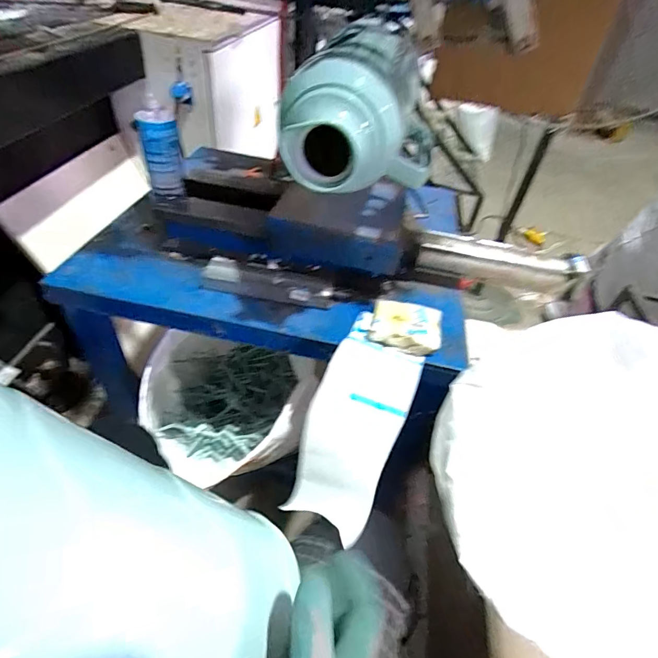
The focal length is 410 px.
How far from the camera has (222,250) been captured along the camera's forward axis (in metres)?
0.682

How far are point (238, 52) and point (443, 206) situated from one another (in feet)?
3.084

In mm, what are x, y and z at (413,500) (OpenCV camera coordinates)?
(199, 404, 958)

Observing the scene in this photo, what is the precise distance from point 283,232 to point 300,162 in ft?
0.656

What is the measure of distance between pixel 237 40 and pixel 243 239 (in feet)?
3.356

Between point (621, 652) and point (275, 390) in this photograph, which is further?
point (275, 390)

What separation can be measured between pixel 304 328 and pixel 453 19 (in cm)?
47.5

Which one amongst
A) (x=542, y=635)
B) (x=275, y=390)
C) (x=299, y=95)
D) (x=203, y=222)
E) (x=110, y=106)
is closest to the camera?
(x=542, y=635)

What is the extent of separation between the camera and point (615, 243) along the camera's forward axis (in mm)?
1440

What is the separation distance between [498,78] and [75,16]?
1309mm

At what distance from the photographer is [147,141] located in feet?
2.229

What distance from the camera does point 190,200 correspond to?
2.177ft

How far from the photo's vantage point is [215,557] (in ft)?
0.883

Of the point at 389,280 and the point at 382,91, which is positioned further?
the point at 389,280

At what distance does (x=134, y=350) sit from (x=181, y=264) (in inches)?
30.65

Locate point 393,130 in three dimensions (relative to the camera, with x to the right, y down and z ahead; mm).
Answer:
(71, -219, 448)

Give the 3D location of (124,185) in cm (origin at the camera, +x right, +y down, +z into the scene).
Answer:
(-69.6, -48.8, 137.9)

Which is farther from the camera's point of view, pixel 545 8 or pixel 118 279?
pixel 118 279

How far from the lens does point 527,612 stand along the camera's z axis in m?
0.346

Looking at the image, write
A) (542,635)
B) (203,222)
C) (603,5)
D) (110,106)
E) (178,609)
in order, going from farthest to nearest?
(110,106) > (203,222) > (603,5) > (542,635) > (178,609)

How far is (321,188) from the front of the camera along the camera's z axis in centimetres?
44.3

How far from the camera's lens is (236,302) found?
0.621 metres

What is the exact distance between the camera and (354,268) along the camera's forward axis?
64.9 cm
